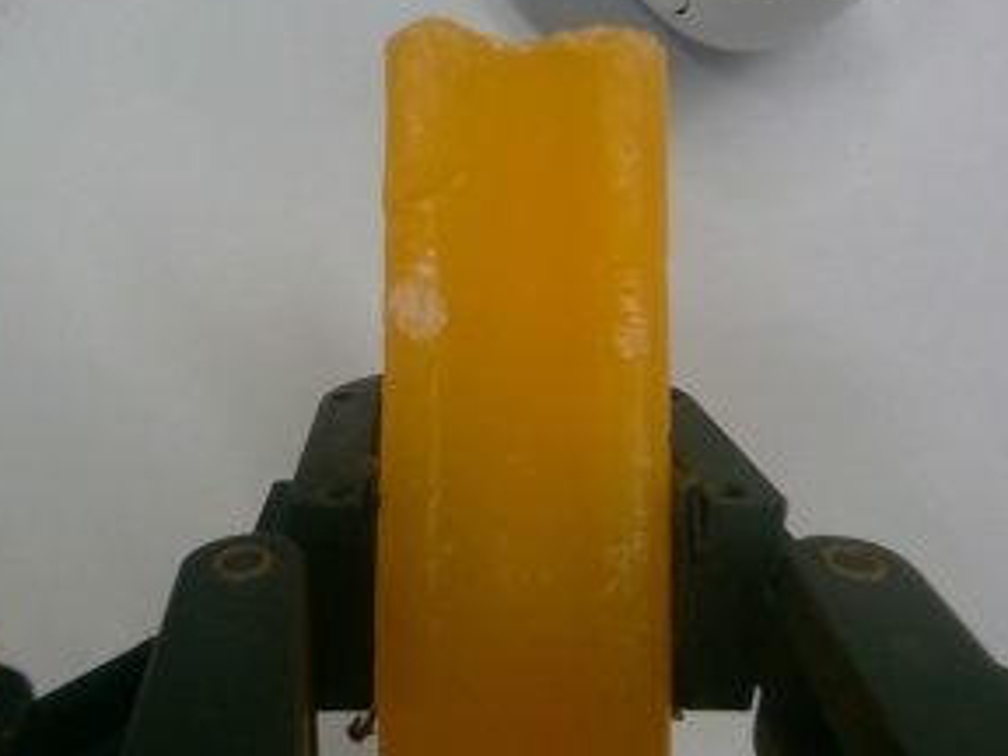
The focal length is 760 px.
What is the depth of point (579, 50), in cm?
7.7
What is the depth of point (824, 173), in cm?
23.3
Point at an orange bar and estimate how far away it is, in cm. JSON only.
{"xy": [523, 575], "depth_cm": 7.5}
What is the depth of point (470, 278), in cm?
7.7
